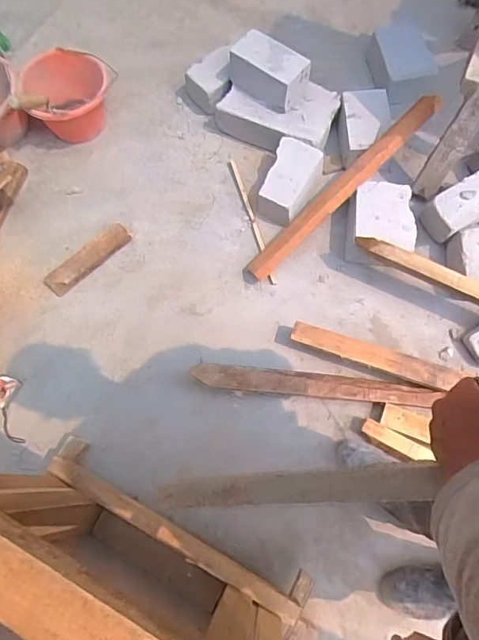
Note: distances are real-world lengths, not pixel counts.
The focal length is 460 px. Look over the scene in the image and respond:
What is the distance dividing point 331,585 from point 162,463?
1.504 feet

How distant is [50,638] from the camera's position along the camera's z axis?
1.188 ft

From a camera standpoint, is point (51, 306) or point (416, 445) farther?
point (51, 306)

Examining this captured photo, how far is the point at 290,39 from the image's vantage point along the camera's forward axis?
5.068ft

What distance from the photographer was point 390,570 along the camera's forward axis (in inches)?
41.10

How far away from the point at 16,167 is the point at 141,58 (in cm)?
58.0

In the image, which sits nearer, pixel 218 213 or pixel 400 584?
pixel 400 584

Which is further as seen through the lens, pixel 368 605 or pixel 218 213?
pixel 218 213

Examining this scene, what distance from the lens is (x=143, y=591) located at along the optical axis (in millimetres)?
875

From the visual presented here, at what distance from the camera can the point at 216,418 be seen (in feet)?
3.749

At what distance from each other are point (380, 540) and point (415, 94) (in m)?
1.269

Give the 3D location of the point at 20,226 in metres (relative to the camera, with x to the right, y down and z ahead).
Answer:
(-0.640, -0.272, 1.339)

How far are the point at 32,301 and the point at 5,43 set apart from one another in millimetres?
1051

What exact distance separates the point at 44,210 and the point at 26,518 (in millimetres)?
955

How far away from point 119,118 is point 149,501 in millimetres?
1154

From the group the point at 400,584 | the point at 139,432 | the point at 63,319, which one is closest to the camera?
the point at 400,584

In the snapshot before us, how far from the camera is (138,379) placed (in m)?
1.177

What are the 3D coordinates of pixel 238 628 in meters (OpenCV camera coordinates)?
(-0.002, 0.446, 0.677)

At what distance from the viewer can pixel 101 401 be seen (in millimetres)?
1175

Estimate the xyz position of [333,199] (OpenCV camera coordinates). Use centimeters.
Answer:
(24.9, -31.9, 122.2)

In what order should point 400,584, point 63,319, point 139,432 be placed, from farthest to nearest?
point 63,319 > point 139,432 > point 400,584

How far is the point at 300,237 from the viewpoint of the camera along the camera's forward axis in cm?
122.2

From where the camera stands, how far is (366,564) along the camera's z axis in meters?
1.040
